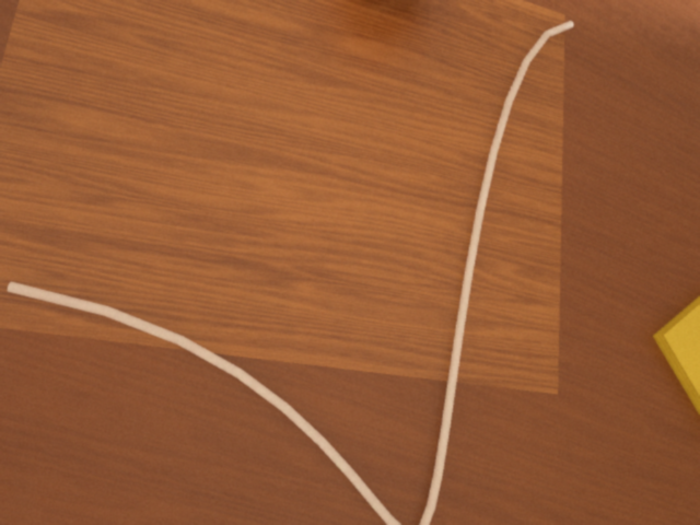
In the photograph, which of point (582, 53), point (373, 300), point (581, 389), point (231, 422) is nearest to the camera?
point (231, 422)

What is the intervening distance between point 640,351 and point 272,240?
9.65 inches

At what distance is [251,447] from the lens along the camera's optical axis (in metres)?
0.268

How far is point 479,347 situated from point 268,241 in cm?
13.5

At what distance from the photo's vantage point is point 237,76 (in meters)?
0.302

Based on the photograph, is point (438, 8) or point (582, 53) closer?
point (438, 8)

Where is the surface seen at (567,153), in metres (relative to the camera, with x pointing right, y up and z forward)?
(0.144, 0.072, 0.363)

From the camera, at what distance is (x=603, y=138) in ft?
1.230

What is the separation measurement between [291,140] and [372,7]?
0.106 m

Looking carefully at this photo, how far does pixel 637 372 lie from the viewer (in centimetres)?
34.7

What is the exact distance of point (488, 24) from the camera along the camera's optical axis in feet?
1.189

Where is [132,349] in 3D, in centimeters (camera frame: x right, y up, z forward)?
(-10.3, -4.1, 26.1)

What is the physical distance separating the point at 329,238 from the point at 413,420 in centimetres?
10.9

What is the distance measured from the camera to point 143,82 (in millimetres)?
286

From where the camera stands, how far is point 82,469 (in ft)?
0.804

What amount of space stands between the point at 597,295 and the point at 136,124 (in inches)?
11.47

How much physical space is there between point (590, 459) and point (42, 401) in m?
0.297

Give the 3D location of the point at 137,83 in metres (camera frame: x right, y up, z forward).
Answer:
(-0.111, 0.093, 0.284)

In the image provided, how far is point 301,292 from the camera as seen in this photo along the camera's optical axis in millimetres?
290

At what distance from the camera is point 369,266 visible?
30.5cm

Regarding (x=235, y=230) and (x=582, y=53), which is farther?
(x=582, y=53)

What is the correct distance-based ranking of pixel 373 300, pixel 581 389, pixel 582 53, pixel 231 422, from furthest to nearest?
pixel 582 53, pixel 581 389, pixel 373 300, pixel 231 422
